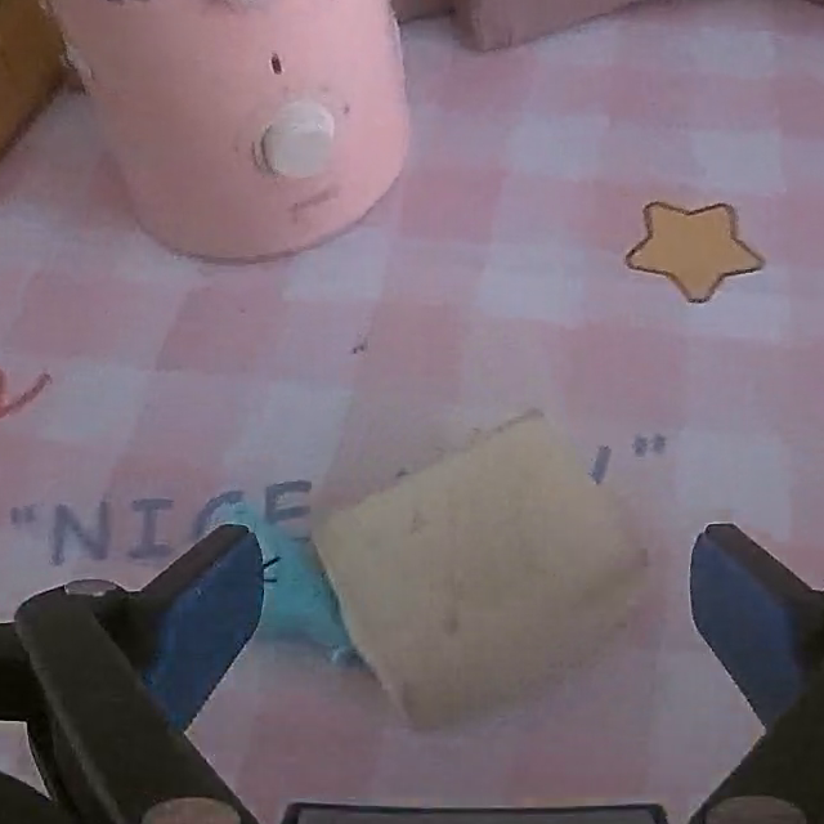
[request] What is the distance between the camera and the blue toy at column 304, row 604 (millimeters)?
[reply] approximately 192 millimeters
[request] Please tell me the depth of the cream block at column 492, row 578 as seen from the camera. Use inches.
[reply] approximately 6.8 inches
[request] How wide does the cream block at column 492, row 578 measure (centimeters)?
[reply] approximately 5.6 centimeters
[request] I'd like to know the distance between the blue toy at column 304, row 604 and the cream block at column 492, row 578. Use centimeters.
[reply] approximately 4.6 centimeters
